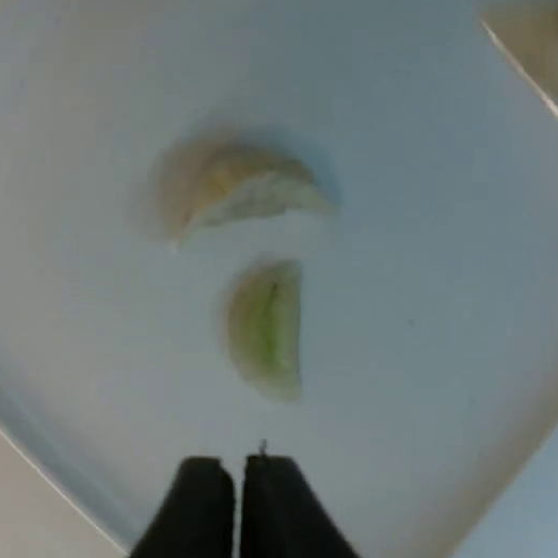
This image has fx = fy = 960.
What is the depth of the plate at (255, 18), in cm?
35.5
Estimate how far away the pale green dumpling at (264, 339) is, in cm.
34.0
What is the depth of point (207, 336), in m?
0.335
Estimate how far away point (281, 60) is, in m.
0.349
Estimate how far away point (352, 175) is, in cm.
35.3
